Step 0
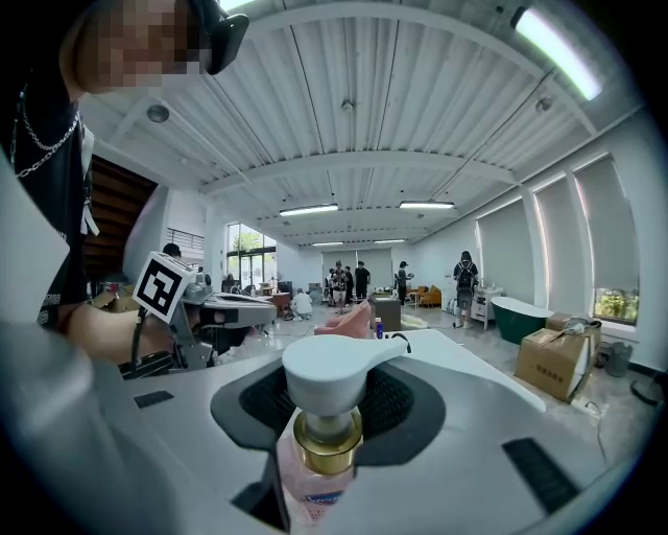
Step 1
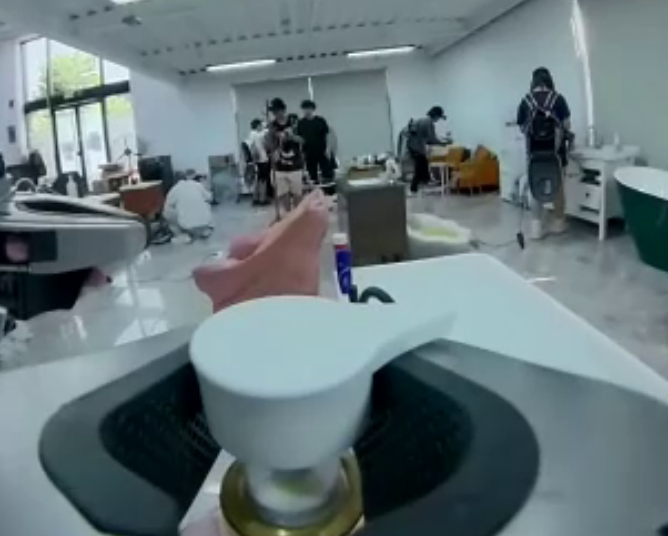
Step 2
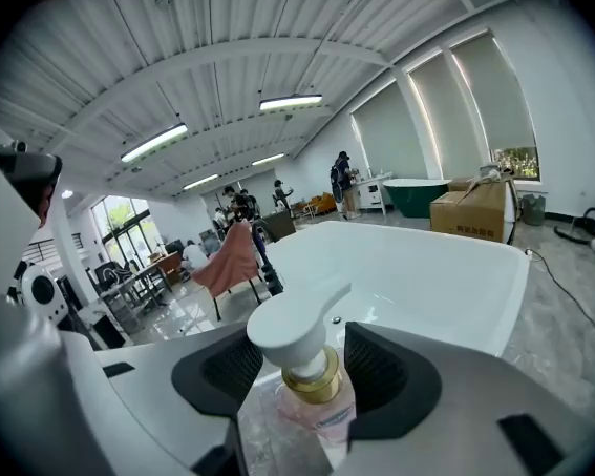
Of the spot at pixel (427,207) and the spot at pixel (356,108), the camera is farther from the spot at pixel (356,108).
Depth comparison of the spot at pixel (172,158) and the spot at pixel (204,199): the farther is the spot at pixel (204,199).
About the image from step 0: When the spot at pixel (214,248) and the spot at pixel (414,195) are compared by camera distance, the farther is the spot at pixel (414,195).
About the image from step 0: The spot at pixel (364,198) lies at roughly 3.18 meters from the camera.
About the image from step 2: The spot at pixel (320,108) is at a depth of 3.38 meters.
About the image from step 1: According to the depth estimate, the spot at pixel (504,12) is 3.55 meters from the camera.
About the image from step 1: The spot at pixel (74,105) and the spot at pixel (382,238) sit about 5.81 meters from each other.
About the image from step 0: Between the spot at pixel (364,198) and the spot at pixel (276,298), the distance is 3.90 meters.
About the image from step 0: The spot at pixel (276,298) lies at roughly 4.90 meters from the camera.
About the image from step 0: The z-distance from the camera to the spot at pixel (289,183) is 2.50 meters.
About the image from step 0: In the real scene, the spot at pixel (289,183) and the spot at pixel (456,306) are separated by 5.12 meters, point to point.
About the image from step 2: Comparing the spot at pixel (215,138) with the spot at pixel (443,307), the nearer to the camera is the spot at pixel (443,307).
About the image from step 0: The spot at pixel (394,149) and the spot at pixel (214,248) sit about 3.26 meters from each other.
